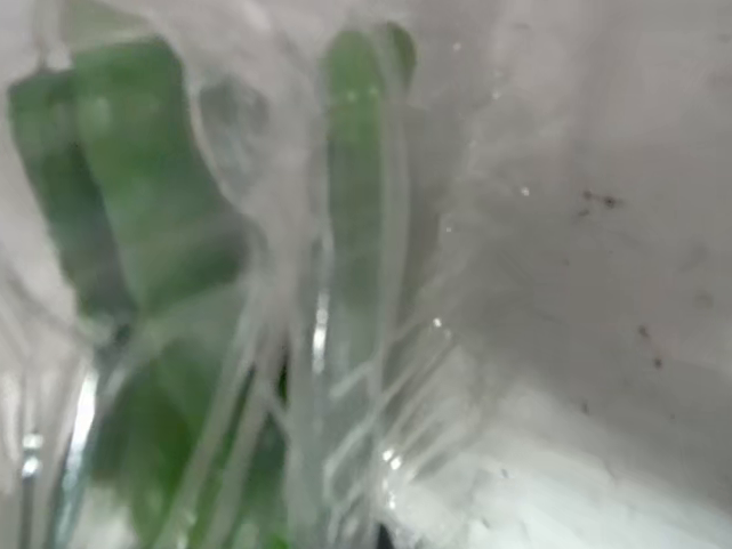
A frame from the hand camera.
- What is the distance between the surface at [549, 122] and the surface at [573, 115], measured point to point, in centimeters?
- 0.4 cm
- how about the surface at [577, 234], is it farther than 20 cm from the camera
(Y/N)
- N
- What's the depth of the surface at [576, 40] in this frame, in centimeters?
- 9.8 cm
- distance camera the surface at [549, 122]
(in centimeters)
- 10.4 cm
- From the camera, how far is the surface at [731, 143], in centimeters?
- 9.0 cm
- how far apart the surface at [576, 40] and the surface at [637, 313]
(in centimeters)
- 3.5 cm
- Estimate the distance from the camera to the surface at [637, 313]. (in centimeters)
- 10.5 cm
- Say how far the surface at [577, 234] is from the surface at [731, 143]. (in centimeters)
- 2.4 cm
